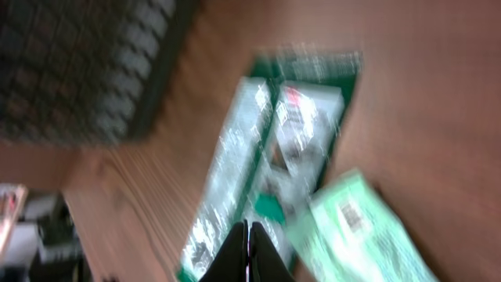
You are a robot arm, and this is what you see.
Prompt: Operator question: how far should I jog the arm left/right and up/down to center on the package at pixel 350,241? Answer in inches. Round it. Return JSON. Count left and up as positive.
Response: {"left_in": -3, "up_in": -3}

Prompt: tcp to the package at pixel 350,241 along the approach axis, how far
Answer in inches. Round it. Return JSON.
Response: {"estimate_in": 3}

